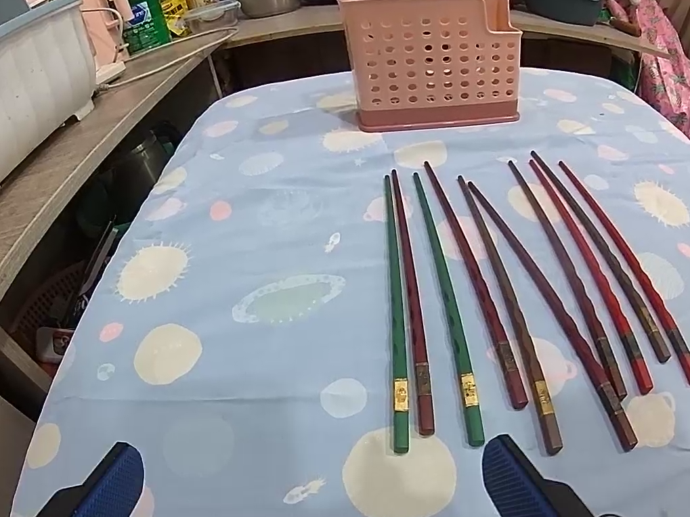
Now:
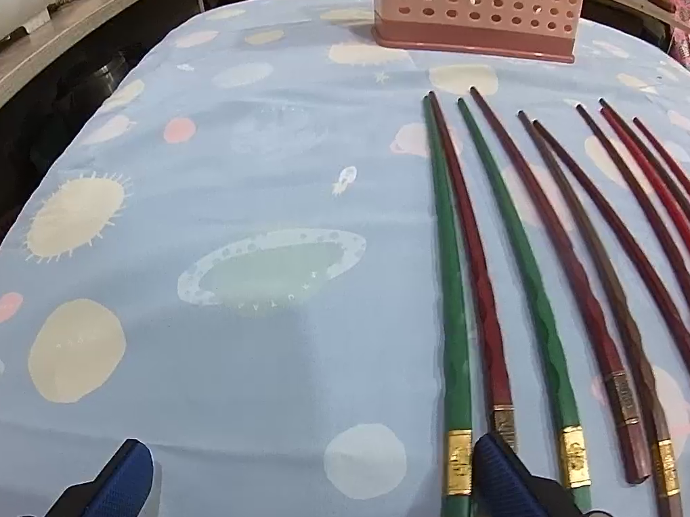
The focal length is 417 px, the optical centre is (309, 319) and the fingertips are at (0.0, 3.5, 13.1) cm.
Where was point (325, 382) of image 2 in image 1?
[321, 358]
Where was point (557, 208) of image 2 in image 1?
[474, 245]
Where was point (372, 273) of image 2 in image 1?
[349, 297]
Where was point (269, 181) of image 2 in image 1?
[285, 246]
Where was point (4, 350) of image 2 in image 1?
[113, 358]
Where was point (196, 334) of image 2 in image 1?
[246, 338]
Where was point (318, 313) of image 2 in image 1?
[317, 322]
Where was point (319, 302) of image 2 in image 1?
[318, 316]
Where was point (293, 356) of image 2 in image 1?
[303, 346]
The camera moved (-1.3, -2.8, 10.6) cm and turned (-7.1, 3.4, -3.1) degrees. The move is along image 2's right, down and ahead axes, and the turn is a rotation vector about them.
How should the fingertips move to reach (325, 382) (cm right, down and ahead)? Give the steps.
Same point in image 1: (321, 358)
Lens distortion: small
Corrected for the turn = (321, 358) rotated by (7.1, -3.4, 3.1) degrees = (296, 306)
Disparity in y = 306 - 382 = -76 px
Pixels from centre = 306 - 319 = -13 px
Depth = (focal length * move down - pixels from centre * move ahead) / disparity = (417 * (-2.8) - (-13) * 10.6) / (-76) = (-1167.6 - (-137.8)) / (-76) = -1029.8 / (-76) = 13.5 cm
Right of the camera = (x - centre x) * depth / focal length = (325 - 309) * 13.5 / 417 = 0.5 cm
Down from the camera = (y - centre y) * depth / focal length = (382 - 319) * 13.5 / 417 = 2.0 cm
Offset = (right, down, depth) - fingertips = (0.5, 2.0, 13.5) - (0.0, 3.5, 13.1) = (0.5, -1.5, 0.4) cm
Between the fingers? maybe
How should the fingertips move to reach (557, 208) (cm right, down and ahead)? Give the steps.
Same point in image 1: (474, 245)
Lens distortion: too large to triangulate
Depth ≈ 16.6 cm
Right of the camera ≈ 11.7 cm
Down from the camera ≈ -5.2 cm
Offset = (right, down, depth) - fingertips = (11.7, -5.2, 16.6) - (0.0, 3.5, 13.1) = (11.7, -8.7, 3.5) cm
Between the fingers? no
